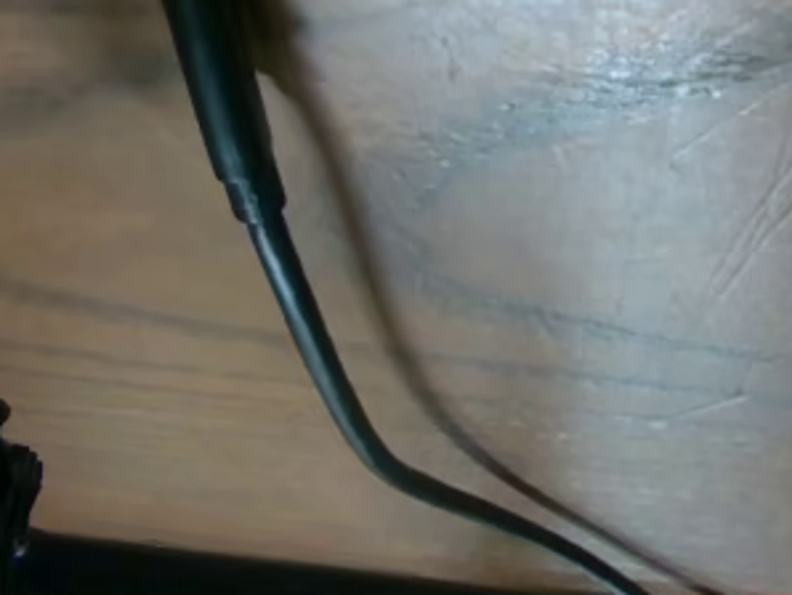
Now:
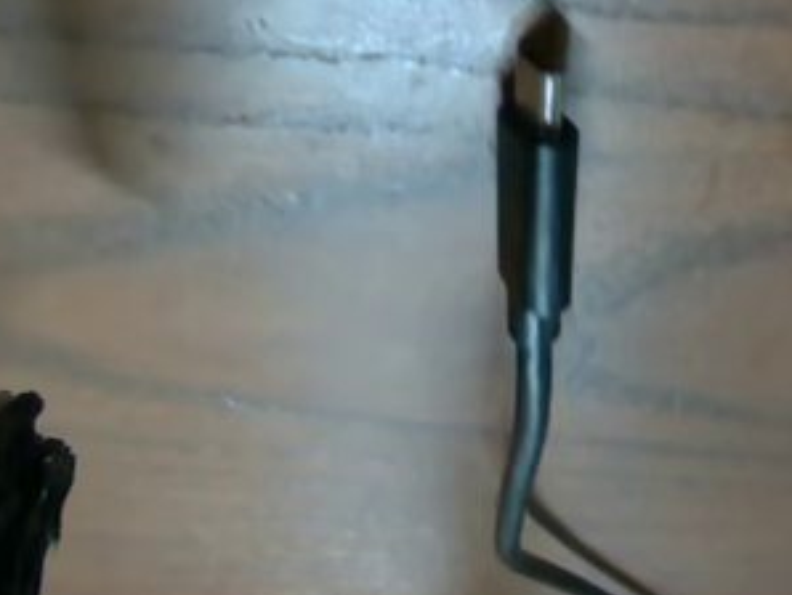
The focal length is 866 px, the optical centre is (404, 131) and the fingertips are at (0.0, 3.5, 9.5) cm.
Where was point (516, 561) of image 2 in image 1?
[441, 498]
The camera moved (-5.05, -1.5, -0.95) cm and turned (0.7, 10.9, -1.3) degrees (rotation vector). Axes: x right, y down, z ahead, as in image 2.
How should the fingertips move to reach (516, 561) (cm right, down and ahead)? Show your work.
Match in image 1: (441, 498)
Lens distortion: small
Without the rotation = (441, 498) rotated by (-0.7, -10.9, 1.3) degrees = (266, 514)
Disparity in x = 266 - 516 = -250 px
Pixels from centre = 266 - 404 = -138 px
Depth = (focal length · move right - pixels from centre · move ahead) / disparity = (866 · (-5.05) - (-138) · (-0.95)) / (-250) = (-4373.3 - 131.1) / (-250) = -4504.4 / (-250) = 18.0 cm
Right of the camera = (x - centre x) · depth / focal length = (516 - 404) · 18.0 / 866 = 2.3 cm
Down from the camera = (y - centre y) · depth / focal length = (561 - 131) · 18.0 / 866 = 8.9 cm
Offset = (right, down, depth) - fingertips = (2.3, 8.9, 18.0) - (0.0, 3.5, 9.5) = (2.3, 5.4, 8.5) cm
Between the fingers? no
